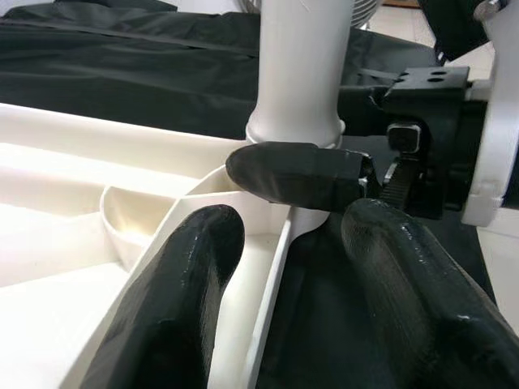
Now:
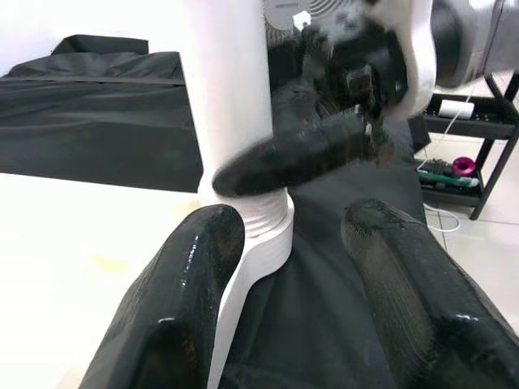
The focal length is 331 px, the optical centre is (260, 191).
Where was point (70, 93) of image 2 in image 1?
[74, 43]
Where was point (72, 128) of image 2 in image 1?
[75, 80]
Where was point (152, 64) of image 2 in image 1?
[166, 23]
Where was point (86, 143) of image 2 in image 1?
[90, 99]
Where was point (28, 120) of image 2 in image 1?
[25, 66]
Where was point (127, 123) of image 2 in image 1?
[138, 82]
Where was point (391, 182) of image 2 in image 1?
hidden
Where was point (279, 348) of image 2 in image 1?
[314, 357]
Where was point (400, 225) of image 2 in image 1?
on the gripper
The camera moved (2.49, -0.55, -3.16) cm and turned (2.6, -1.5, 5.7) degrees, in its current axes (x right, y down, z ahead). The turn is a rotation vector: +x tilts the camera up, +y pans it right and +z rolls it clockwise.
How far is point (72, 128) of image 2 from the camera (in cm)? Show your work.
In image 1: (75, 80)
Lens distortion: small
Without the rotation = (75, 80) rotated by (-2.6, 1.5, -5.7) degrees = (79, 116)
Parallax in y = 116 - 128 = -12 px
Pixels from centre = 116 - 191 = -75 px
Depth = (focal length * move down - pixels from centre * move ahead) / parallax = (331 * (-0.55) - (-75) * (-3.16)) / (-12) = (-182.05 - 237) / (-12) = -419.05 / (-12) = 34.9 cm
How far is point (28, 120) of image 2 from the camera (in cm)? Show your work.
In image 1: (25, 66)
Lens distortion: small
Without the rotation = (25, 66) rotated by (-2.6, 1.5, -5.7) degrees = (31, 108)
Parallax in y = 108 - 120 = -12 px
Pixels from centre = 108 - 191 = -83 px
Depth = (focal length * move down - pixels from centre * move ahead) / parallax = (331 * (-0.55) - (-83) * (-3.16)) / (-12) = (-182.05 - 262.28) / (-12) = -444.33 / (-12) = 37.0 cm
